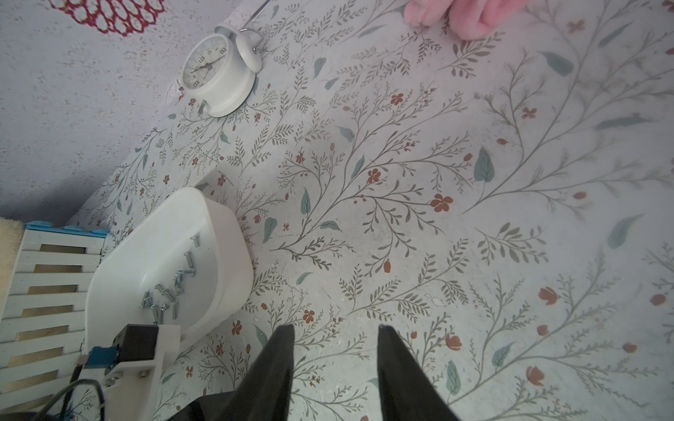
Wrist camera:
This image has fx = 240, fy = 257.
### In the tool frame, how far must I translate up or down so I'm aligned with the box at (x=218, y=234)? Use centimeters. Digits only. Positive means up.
-5.5

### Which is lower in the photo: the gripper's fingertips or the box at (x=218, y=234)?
the gripper's fingertips

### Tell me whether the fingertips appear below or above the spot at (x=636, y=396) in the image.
above

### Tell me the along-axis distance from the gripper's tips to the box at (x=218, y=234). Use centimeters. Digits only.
15.8

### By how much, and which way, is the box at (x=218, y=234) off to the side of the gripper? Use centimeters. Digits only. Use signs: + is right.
-13.1

